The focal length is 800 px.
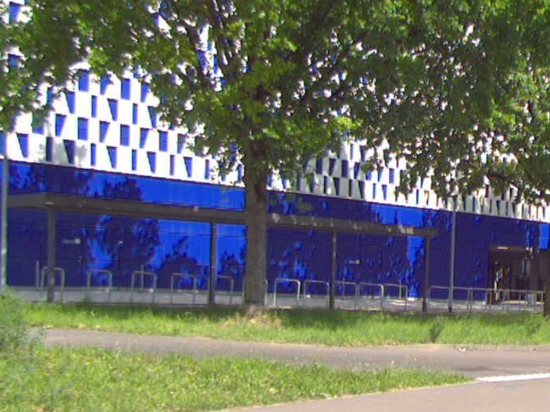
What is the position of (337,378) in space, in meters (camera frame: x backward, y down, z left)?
(-9.12, 1.92, -0.72)

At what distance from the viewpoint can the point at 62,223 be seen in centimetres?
2740

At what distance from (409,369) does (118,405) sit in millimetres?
3934

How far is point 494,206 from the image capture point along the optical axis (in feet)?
134

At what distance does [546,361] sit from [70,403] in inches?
317

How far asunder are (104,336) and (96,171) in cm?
1625

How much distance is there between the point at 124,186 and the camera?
94.2ft

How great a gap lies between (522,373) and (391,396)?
3.03 m

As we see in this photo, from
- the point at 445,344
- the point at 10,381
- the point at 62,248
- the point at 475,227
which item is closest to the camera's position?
the point at 10,381

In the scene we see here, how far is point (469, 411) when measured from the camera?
795cm

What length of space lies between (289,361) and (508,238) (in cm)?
3425

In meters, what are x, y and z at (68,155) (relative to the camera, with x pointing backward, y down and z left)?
(-27.67, -1.48, 6.47)

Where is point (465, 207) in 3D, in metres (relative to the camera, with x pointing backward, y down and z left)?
(-39.61, 0.02, -9.66)

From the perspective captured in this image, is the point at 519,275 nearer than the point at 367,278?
No

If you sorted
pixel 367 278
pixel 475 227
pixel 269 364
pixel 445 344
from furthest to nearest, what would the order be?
pixel 475 227 > pixel 367 278 > pixel 445 344 > pixel 269 364

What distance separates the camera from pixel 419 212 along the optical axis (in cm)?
3756

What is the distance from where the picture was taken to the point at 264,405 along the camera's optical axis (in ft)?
26.1

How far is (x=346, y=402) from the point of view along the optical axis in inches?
324

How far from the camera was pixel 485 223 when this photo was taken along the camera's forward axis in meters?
40.6

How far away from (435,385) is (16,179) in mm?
19947

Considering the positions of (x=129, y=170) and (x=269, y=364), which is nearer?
(x=269, y=364)

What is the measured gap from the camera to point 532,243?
43119 millimetres

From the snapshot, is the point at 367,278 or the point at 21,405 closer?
the point at 21,405
